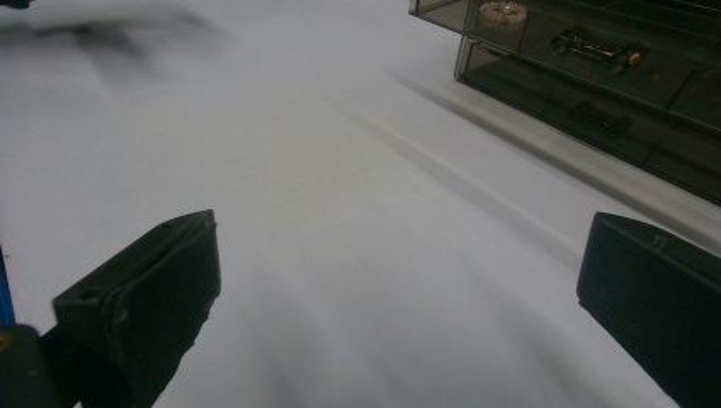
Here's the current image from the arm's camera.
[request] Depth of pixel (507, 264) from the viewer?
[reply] about 17.7 cm
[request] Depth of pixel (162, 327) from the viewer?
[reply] about 6.5 cm
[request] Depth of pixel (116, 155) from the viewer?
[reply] about 22.9 cm
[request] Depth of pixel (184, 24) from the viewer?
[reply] about 38.8 cm
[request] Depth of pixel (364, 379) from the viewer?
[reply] about 13.7 cm
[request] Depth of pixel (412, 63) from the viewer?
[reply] about 33.3 cm
